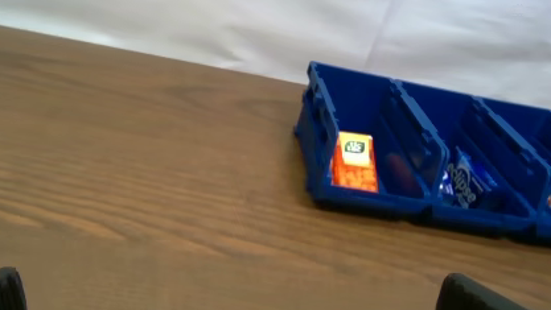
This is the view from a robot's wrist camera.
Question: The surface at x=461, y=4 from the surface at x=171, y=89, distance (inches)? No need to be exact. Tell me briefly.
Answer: approx 15 in

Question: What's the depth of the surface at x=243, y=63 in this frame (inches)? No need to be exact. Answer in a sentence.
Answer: Its depth is about 23 in.

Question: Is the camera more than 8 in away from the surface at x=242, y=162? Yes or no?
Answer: Yes.

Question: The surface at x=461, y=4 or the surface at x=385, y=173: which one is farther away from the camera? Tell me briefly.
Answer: The surface at x=461, y=4, I'd say.

